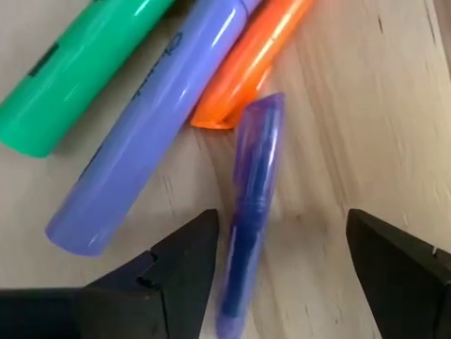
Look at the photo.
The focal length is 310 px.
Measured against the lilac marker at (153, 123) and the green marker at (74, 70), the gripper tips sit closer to the lilac marker.
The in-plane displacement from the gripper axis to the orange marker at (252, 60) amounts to 11 mm to the left and 54 mm up.
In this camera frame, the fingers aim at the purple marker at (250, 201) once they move up.
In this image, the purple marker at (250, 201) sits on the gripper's left.
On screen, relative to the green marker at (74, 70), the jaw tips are lower.
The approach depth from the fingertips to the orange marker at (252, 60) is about 6 mm.
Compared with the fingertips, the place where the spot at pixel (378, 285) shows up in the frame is lower.
